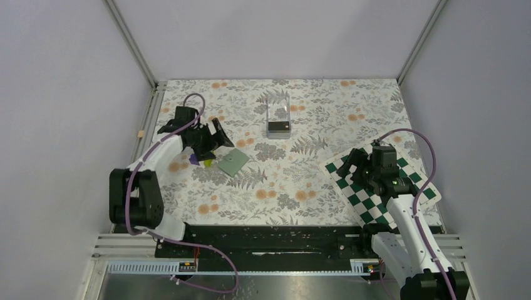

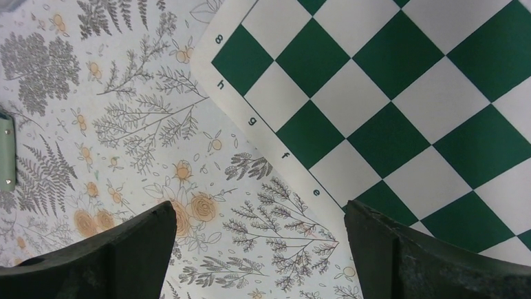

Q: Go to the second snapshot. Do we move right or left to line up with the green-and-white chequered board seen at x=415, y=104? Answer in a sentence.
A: Compared with the jaws, the green-and-white chequered board seen at x=415, y=104 is off to the right.
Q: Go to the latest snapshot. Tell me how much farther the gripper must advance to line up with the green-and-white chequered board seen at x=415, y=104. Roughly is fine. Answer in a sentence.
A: The forward offset of the green-and-white chequered board seen at x=415, y=104 from the gripper's fingertips along the approach axis is 0.07m.
